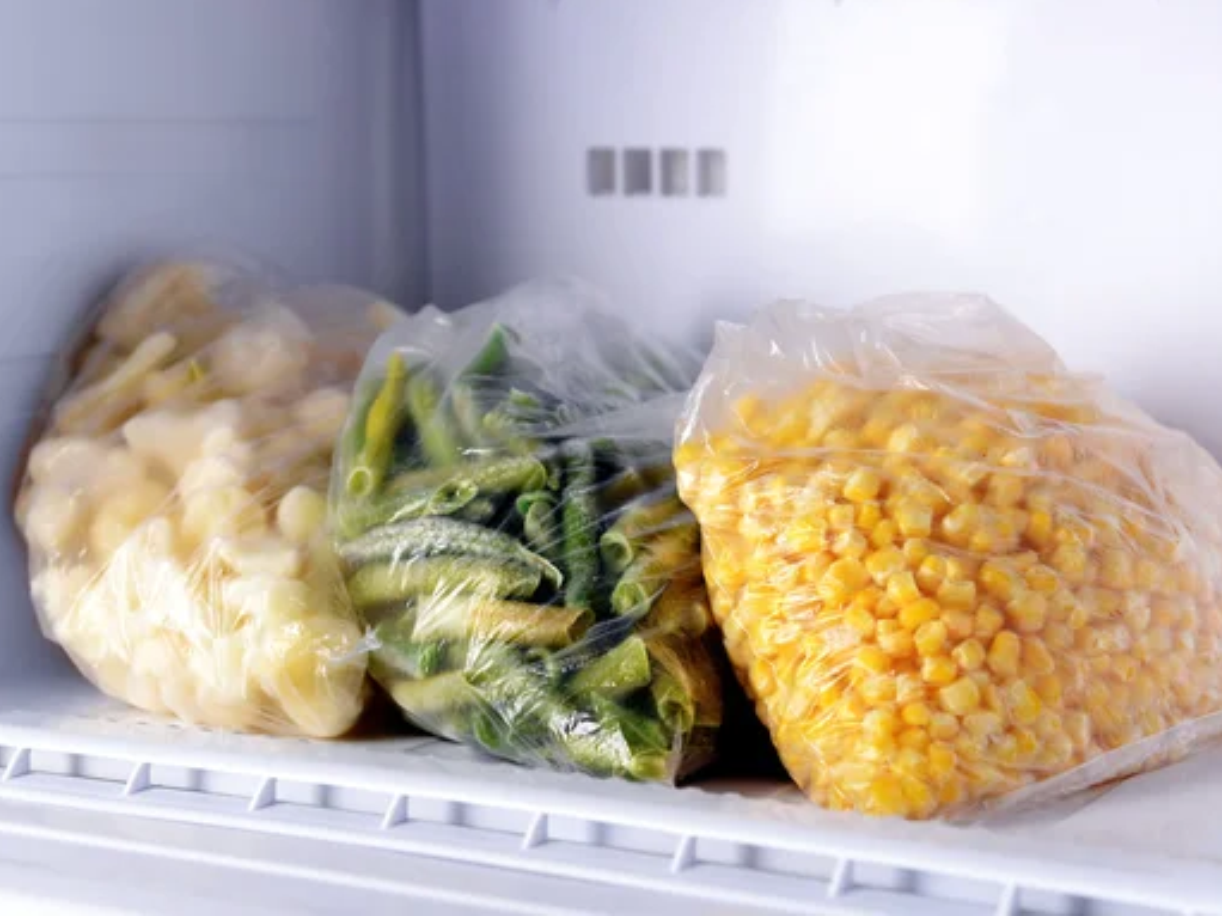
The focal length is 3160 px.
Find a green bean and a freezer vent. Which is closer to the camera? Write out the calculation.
Green bean: at (441, 544), depth ≈ 98.1 cm
Freezer vent: at (658, 173), depth ≈ 119.8 cm
Compare the depths: 98.1 < 119.8
Closer: green bean
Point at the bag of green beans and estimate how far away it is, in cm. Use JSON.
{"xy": [529, 539], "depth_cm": 97.6}
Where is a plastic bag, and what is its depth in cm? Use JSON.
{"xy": [979, 563], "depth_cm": 92.4}
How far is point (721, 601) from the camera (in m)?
0.954
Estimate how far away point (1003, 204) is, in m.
1.127
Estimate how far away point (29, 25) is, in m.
1.062
